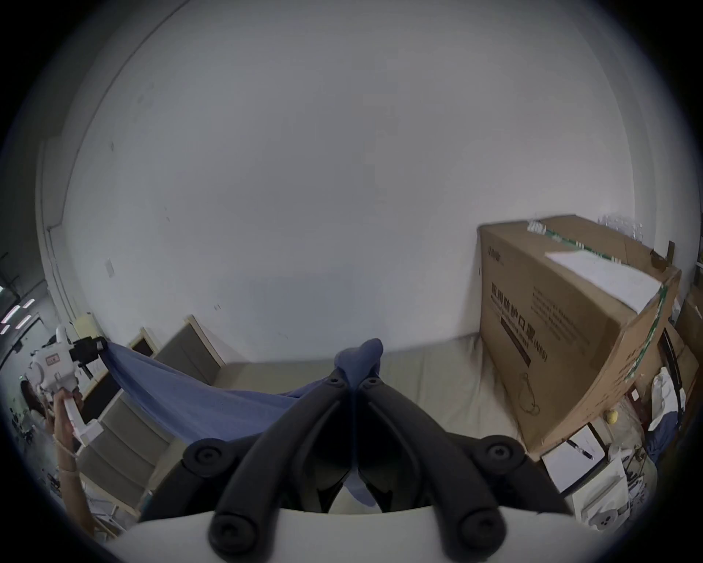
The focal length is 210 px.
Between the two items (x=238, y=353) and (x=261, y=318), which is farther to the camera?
(x=238, y=353)

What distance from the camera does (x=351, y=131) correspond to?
0.567 m

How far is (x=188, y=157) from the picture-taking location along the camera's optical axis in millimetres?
626

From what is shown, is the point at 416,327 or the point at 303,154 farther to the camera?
the point at 416,327

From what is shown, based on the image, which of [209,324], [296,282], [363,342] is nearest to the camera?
[296,282]

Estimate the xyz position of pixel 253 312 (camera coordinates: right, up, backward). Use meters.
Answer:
(-0.474, -0.148, -0.930)

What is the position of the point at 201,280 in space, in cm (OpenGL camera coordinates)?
(-76.3, 0.8, -88.7)

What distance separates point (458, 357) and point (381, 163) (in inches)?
31.27

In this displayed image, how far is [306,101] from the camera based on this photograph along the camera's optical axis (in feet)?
1.732

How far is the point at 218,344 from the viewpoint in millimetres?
1084

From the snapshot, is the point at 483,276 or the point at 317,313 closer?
the point at 483,276

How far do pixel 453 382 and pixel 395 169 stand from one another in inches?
30.70

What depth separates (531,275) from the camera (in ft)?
1.275

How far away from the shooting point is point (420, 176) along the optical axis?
609mm

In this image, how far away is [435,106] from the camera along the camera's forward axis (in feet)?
1.609

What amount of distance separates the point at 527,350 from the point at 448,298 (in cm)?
40.3

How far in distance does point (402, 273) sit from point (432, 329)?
12.06 inches

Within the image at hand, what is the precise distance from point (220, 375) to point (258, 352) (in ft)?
1.067

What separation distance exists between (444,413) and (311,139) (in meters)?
1.018

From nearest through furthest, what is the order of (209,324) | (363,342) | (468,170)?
(468,170) < (363,342) < (209,324)

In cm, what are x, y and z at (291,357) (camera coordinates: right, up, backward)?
(-31.7, -39.6, -102.7)

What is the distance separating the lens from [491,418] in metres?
0.470

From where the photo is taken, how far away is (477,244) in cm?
68.2
